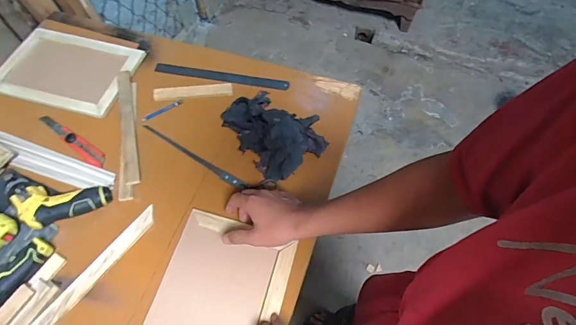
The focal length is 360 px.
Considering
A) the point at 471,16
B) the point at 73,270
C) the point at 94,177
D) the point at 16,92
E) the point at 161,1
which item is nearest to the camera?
the point at 73,270

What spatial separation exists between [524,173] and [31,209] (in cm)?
72.7

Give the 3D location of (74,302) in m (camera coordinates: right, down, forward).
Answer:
(-0.352, 0.230, 0.597)

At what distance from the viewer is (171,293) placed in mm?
628

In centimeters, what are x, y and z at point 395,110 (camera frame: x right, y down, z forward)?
(52.6, -25.3, 177.6)

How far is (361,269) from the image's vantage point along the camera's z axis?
4.663 feet

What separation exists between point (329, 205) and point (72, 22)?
0.859 metres

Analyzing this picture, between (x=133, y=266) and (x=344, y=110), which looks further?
(x=344, y=110)

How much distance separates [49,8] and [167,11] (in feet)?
3.143

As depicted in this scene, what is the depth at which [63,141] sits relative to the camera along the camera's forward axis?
0.743 m

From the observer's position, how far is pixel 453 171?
425 millimetres

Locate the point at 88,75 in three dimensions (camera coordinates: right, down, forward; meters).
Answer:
(-0.461, -0.200, 0.837)

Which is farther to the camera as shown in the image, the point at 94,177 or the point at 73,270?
the point at 94,177

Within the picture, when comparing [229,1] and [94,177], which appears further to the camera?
[229,1]

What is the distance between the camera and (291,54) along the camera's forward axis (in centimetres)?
193.7

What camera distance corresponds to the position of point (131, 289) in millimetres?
618

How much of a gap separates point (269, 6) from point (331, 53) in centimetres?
51.7

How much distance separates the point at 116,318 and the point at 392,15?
1.986 m

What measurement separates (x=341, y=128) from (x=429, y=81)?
1331 mm

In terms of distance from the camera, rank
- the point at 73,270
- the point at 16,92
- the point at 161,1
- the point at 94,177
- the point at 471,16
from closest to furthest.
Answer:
the point at 73,270, the point at 94,177, the point at 16,92, the point at 161,1, the point at 471,16

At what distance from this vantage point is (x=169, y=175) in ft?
2.354

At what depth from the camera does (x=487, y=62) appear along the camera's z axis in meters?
1.964

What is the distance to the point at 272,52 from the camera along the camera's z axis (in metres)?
1.946
